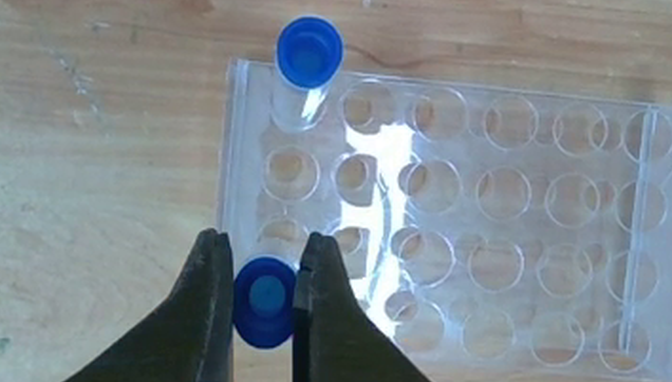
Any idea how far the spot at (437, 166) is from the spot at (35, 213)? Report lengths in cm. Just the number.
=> 12.1
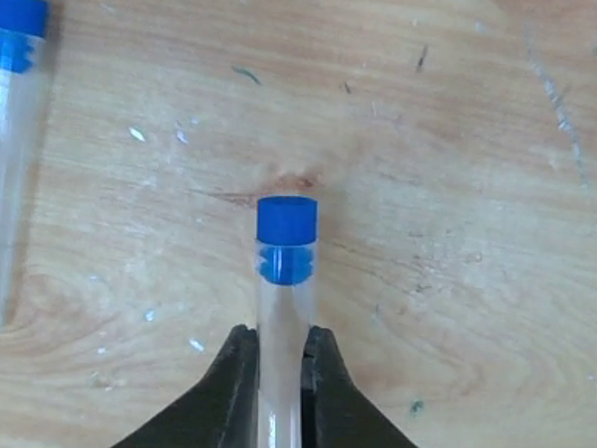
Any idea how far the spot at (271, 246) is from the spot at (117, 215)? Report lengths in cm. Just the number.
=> 4.9
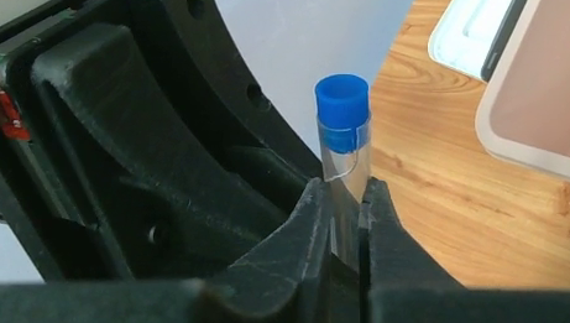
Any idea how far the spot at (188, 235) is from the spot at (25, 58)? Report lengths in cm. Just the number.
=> 6.5
